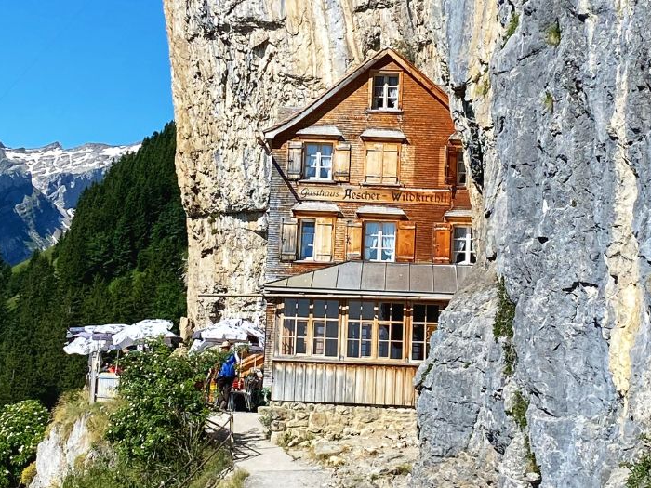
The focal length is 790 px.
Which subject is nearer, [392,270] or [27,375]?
[392,270]

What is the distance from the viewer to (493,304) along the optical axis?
55.6ft

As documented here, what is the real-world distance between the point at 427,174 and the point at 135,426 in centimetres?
1174

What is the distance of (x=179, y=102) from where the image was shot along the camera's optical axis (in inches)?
1686

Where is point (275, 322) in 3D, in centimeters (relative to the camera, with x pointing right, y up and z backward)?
(-139, -218, -2196)

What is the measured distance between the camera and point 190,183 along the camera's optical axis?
43.9 meters

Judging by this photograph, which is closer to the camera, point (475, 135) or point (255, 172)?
point (475, 135)

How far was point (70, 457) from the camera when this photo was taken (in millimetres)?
21186

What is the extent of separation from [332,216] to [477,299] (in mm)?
7570

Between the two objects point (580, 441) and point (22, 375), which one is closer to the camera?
point (580, 441)

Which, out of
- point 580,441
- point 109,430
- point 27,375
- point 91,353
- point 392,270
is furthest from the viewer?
point 27,375

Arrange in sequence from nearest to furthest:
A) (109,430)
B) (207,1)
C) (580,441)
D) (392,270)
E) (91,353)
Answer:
1. (580,441)
2. (109,430)
3. (392,270)
4. (91,353)
5. (207,1)

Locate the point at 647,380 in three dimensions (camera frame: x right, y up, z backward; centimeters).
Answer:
(422, -179, -1023)

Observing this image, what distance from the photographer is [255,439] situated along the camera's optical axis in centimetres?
2091

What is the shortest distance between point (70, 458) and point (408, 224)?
11.8m

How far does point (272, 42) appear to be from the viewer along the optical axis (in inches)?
1403

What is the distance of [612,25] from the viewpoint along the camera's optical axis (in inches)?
478

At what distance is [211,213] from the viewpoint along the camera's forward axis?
43.2 m

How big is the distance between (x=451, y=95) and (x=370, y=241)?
17.7 feet

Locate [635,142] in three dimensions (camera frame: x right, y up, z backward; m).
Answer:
(4.47, 1.46, -11.25)

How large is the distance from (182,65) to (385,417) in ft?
86.3

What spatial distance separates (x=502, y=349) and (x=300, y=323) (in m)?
7.51
